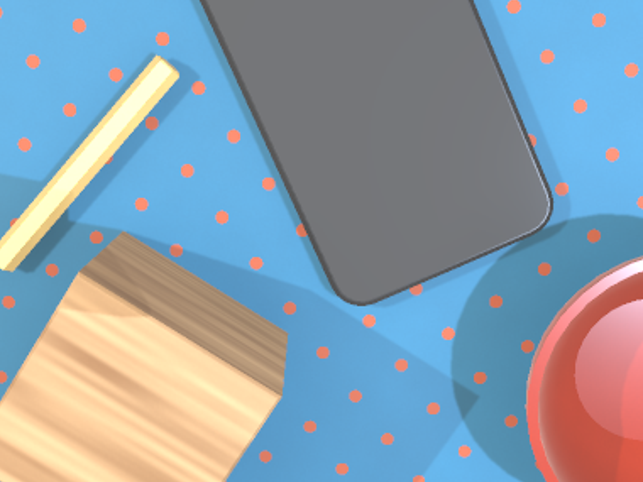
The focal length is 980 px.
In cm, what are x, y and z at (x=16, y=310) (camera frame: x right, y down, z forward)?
(-9.7, 2.2, 30.4)

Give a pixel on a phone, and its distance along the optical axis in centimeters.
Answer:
[351,38], 28.2 centimeters

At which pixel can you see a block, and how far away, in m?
(136,401), 0.247 m

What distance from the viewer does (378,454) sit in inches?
12.37

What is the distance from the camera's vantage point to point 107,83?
11.49 inches

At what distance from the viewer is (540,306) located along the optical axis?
30.5cm

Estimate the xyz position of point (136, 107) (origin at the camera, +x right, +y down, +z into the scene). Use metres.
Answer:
(-0.054, -0.039, 0.285)

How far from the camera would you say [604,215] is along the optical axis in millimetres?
300

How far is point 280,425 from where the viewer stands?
31.2 centimetres

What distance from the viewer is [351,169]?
0.947 feet

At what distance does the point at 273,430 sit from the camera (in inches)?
12.30

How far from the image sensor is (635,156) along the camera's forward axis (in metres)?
0.297
